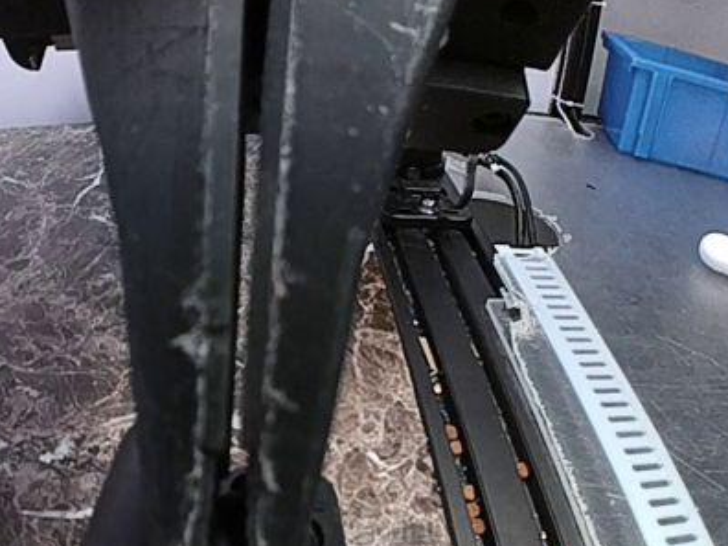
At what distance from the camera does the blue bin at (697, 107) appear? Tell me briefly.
62.2 cm or so.
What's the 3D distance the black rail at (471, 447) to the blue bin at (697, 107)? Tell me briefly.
53.5 cm or so.
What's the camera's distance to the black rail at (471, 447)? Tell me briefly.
About 28.6 cm from the camera.
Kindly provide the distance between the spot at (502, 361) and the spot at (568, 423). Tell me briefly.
Estimated: 5.4 cm.
